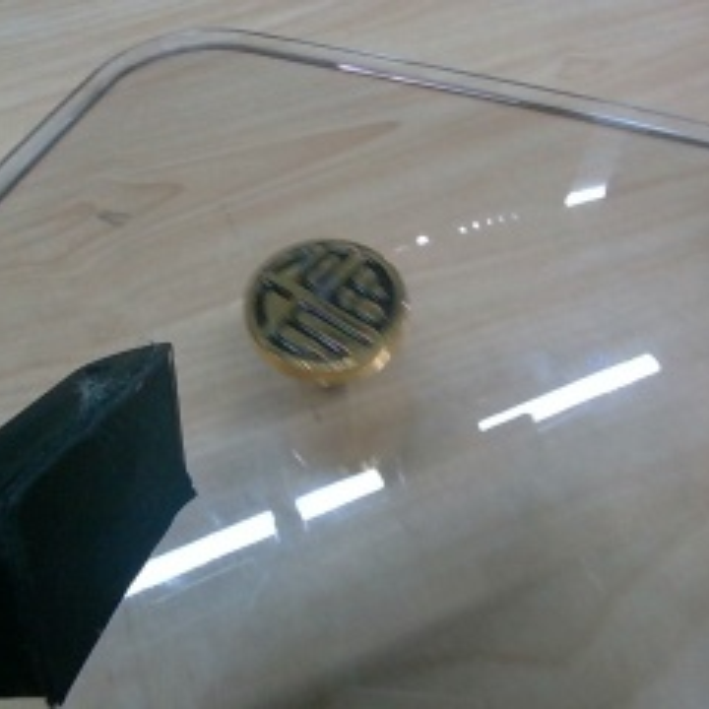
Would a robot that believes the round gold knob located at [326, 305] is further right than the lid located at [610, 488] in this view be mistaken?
yes
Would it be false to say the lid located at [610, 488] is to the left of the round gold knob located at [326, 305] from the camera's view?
yes
